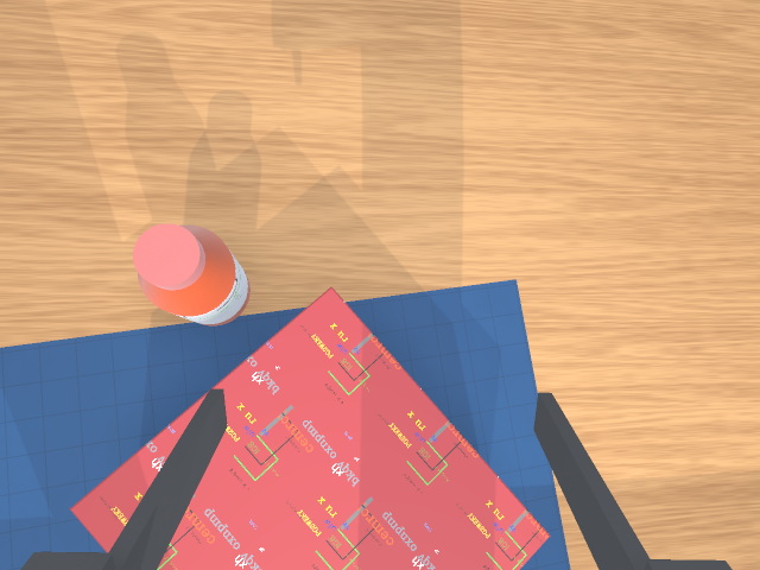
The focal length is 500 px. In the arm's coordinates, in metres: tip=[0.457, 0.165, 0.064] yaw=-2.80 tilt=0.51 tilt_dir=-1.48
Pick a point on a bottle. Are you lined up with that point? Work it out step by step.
Bottle: at (190, 273)
Spot straight below the gripper: (350, 389)
Gap right in the picture ≈ -0.078 m
Gap up in the picture ≈ 0.054 m
Picture right, in the arm's axes = (cos(yaw), sin(yaw)) = (cos(-2.80), sin(-2.80)) = (-0.942, -0.335)
Picture up, in the arm's axes = (-sin(yaw), cos(yaw)) = (0.335, -0.942)
Move = gap right * picture right + gap up * picture up = -0.078 * (-0.942, -0.335) + 0.054 * (0.335, -0.942) = (0.092, -0.025) m
Target = tip + move = (0.457, 0.165) + (0.092, -0.025) = (0.549, 0.140) m
Length of the move = sqrt(0.092^2 + (-0.025)^2) = 0.095 m
Lined up (within 0.02 m)? 0.095 >= 0.02, so no
